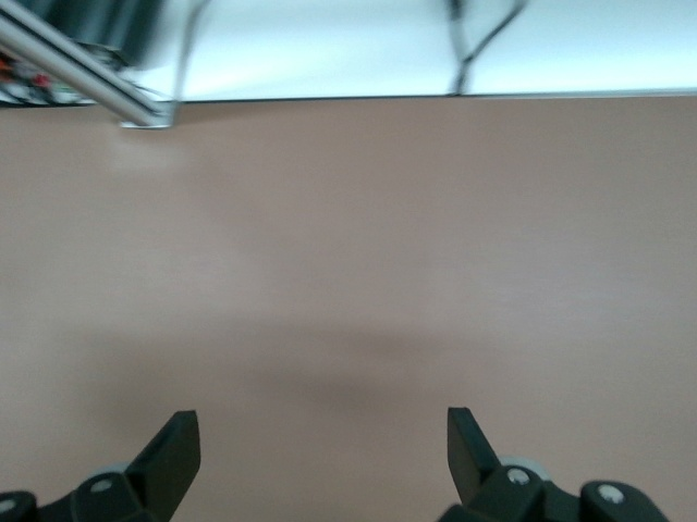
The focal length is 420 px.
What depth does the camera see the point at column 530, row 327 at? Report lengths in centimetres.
47.5

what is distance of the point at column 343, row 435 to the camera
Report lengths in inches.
20.3

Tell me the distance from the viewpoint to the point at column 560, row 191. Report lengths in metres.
0.485

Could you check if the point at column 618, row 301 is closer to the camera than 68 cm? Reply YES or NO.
YES

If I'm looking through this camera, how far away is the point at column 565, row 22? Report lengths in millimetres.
502

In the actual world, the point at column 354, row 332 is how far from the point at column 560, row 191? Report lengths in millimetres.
295

